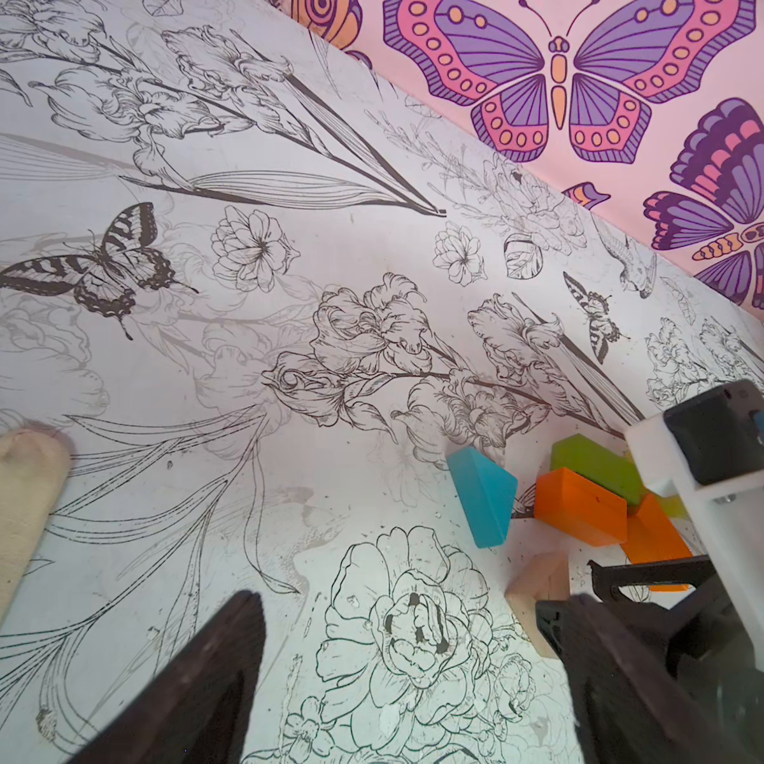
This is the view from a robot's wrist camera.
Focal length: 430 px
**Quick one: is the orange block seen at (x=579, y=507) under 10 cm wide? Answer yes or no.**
yes

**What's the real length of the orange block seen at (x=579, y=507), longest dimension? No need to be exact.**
7 cm

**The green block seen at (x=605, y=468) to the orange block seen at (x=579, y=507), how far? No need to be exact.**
5 cm

